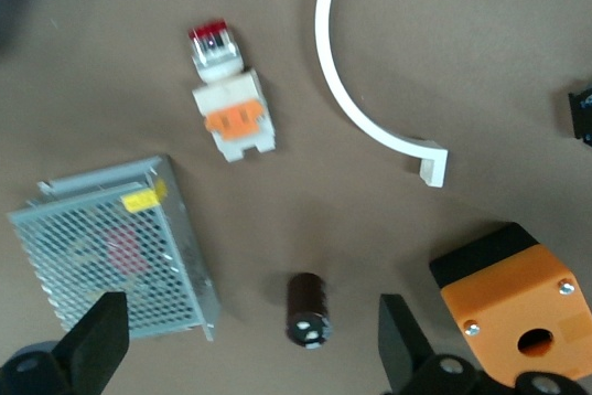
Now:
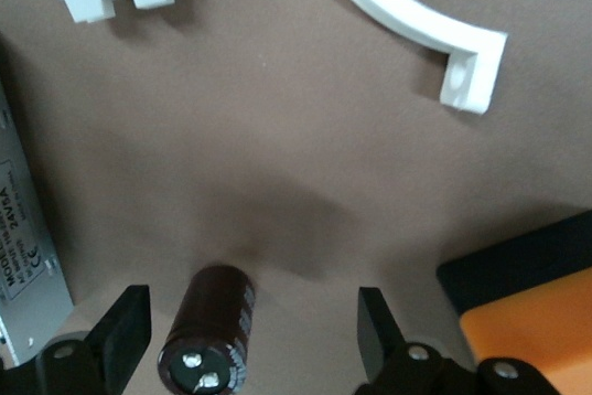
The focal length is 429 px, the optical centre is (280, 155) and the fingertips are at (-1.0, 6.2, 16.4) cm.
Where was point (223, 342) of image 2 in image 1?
[317, 314]
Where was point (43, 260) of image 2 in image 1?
[207, 281]
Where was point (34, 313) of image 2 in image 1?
[208, 309]
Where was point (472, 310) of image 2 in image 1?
[447, 286]
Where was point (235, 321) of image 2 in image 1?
[320, 303]
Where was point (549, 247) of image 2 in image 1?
[489, 247]
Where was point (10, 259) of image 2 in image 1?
[197, 283]
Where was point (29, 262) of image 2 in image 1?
[202, 283]
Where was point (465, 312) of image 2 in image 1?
[443, 287]
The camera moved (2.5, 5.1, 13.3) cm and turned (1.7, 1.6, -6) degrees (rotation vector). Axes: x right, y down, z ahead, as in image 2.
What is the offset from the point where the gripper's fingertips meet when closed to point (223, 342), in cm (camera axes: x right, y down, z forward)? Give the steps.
Same point in image 1: (317, 314)
Lens distortion: small
Without the rotation = (317, 314) rotated by (-1.7, -1.6, 6) degrees = (288, 331)
Disparity in x = 288 - 223 = 65 px
Pixels from centre = 288 - 280 = 8 px
Depth = (focal length × move right - pixels from centre × move ahead) / disparity = (429 × 2.5 - 8 × 13.3) / 65 = (1072.5 - 106.4) / 65 = 966.1 / 65 = 14.9 cm
Right of the camera = (x - centre x) × depth / focal length = (223 - 280) × 14.9 / 429 = -2.0 cm
Down from the camera = (y - centre y) × depth / focal length = (342 - 155) × 14.9 / 429 = 6.5 cm
From the fingertips = (right, down, depth) - fingertips = (-2.0, 6.5, 14.9) - (-1.0, 6.2, 16.4) = (-1.0, 0.3, -1.5) cm
Between the fingers? yes
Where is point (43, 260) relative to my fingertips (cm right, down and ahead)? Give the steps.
Same point in image 1: (207, 281)
Lens distortion: small
Without the rotation = (207, 281) rotated by (-1.7, -1.6, 6) degrees = (180, 287)
Disparity in x = 180 - 43 = 137 px
Pixels from centre = 180 - 280 = -100 px
Depth = (focal length × move right - pixels from centre × move ahead) / disparity = (429 × 2.5 - (-100) × 13.3) / 137 = (1072.5 - (-1330)) / 137 = 2402.5 / 137 = 17.5 cm
Right of the camera = (x - centre x) × depth / focal length = (43 - 280) × 17.5 / 429 = -9.7 cm
Down from the camera = (y - centre y) × depth / focal length = (260 - 155) × 17.5 / 429 = 4.3 cm
From the fingertips = (right, down, depth) - fingertips = (-9.7, 4.3, 17.5) - (-1.0, 6.2, 16.4) = (-8.7, -1.9, 1.1) cm
Between the fingers? no
